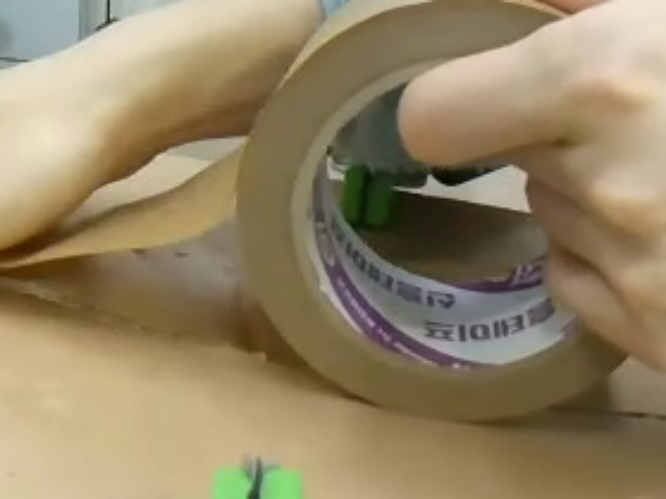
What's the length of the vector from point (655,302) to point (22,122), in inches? 6.7 inches.
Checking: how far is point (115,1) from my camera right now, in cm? 403.8 centimeters.
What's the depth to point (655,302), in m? 0.170 meters.
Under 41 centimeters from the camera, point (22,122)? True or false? True.
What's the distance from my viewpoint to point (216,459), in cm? 18.7 centimeters.
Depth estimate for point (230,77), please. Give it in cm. 24.3 centimeters.
